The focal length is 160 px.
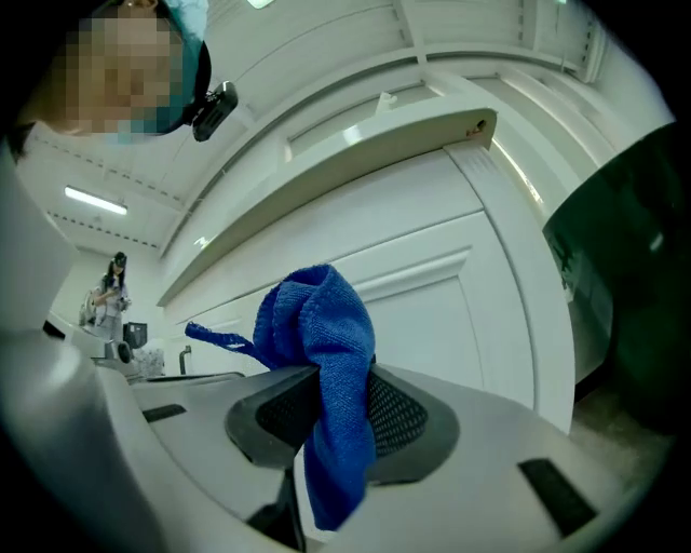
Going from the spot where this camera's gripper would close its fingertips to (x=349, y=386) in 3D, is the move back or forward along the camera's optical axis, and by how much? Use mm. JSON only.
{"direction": "back", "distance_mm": 20}

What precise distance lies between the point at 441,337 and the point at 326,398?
0.341 feet

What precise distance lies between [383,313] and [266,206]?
0.657 ft

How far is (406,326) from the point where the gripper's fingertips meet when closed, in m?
0.07

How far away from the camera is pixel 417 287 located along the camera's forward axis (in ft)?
0.46

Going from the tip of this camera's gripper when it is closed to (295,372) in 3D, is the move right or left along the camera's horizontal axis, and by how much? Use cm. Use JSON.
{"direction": "left", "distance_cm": 2.2}

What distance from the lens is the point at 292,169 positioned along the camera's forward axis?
17.3 centimetres

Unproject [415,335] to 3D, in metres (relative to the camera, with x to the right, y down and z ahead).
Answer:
(0.061, 0.048, 0.134)

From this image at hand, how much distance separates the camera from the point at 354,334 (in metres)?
0.10

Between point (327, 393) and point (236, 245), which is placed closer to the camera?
point (327, 393)

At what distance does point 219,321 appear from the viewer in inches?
9.52

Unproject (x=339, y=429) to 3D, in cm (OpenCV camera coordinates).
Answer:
(-0.4, 8.8, 7.7)

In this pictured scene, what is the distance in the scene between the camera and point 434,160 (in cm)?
14.7

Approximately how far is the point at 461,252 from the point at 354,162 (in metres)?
0.15

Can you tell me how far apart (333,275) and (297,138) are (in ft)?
6.99

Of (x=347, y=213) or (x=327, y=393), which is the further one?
(x=347, y=213)

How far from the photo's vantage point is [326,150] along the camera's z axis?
155 mm

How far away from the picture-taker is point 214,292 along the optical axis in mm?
265

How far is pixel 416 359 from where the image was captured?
130mm

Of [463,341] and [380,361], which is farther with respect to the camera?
[380,361]

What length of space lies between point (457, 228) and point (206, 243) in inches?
14.37

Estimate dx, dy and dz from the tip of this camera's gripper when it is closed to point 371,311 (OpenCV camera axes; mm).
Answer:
(31, -24, 46)

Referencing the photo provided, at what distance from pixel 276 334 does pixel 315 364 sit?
0.03 meters

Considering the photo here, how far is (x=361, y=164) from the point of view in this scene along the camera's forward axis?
0.16 meters

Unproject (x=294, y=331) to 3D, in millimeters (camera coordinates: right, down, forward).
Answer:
(-32, 31, 96)

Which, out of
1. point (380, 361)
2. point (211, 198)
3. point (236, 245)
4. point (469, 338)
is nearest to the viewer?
point (469, 338)

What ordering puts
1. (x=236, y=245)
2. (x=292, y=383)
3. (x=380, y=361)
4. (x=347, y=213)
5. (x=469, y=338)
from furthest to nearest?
(x=236, y=245) → (x=347, y=213) → (x=380, y=361) → (x=469, y=338) → (x=292, y=383)
